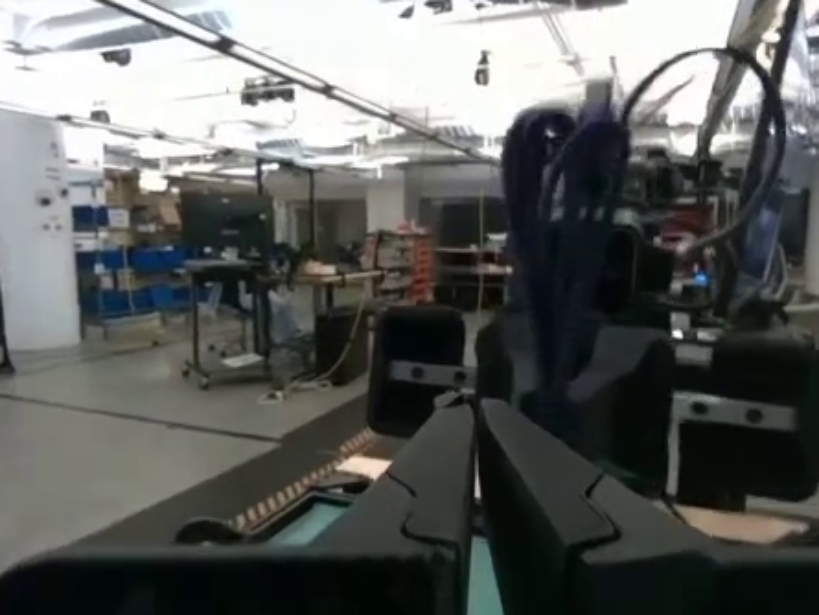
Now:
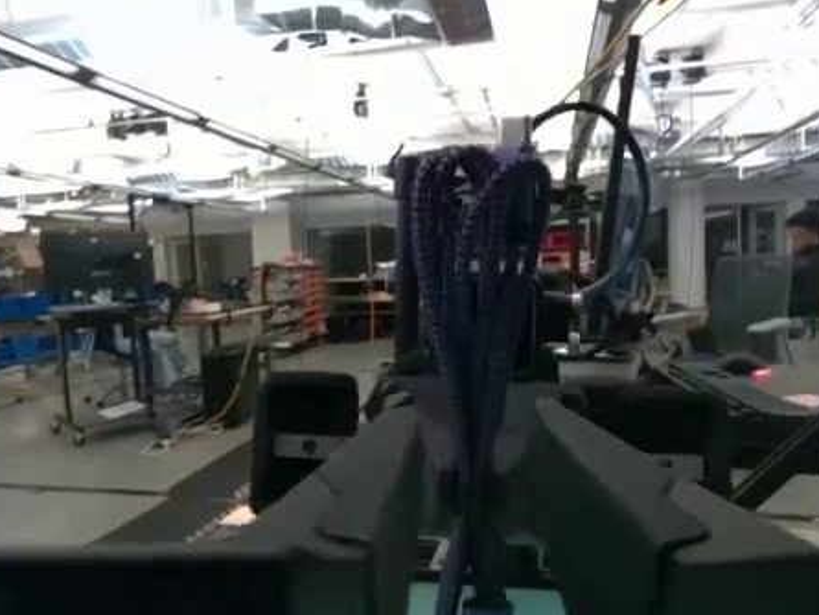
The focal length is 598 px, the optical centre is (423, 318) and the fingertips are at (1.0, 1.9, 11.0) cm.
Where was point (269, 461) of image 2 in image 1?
[383, 387]
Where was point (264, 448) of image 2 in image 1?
[379, 376]
